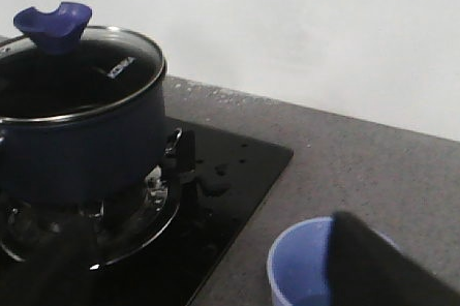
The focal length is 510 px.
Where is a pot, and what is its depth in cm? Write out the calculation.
Pixel: (103, 144)
Endpoints: (13, 197), (49, 12)
Apparent size = sqrt((49 - 13)**2 + (197 - 12)**2) = 188 px
True size ~ 15.4 cm
Depth = focal length * true size / apparent size = 510 * 15.4 / 188 = 41.8 cm
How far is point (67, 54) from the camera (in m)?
0.448
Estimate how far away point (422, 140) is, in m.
0.583
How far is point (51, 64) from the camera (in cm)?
43.4
